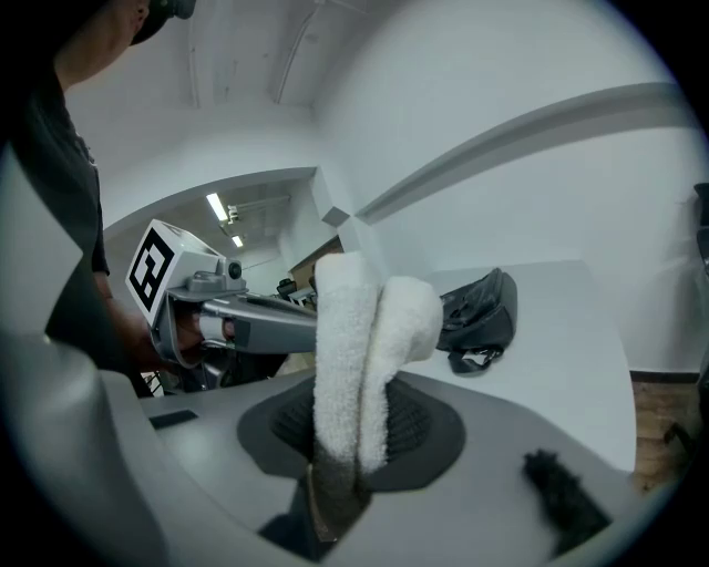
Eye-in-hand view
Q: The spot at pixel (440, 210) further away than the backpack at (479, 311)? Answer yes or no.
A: yes
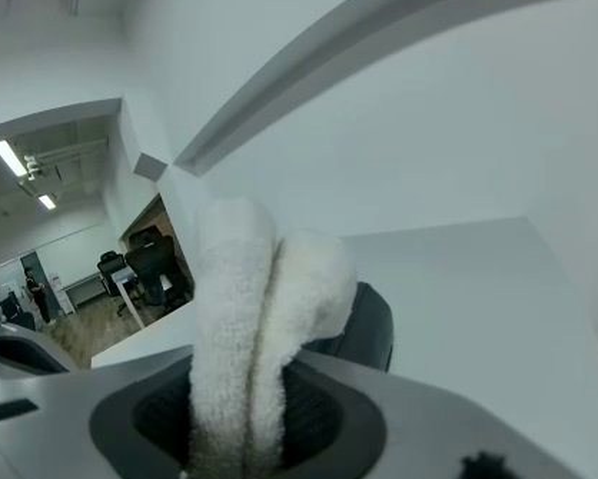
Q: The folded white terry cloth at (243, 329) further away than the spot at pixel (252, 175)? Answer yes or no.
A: no
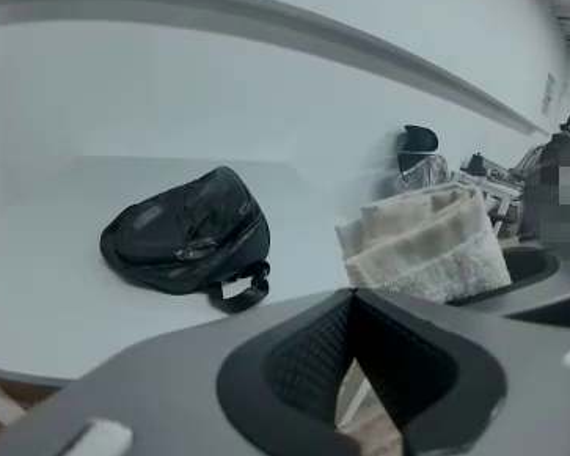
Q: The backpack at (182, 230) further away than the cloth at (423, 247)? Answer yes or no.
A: yes
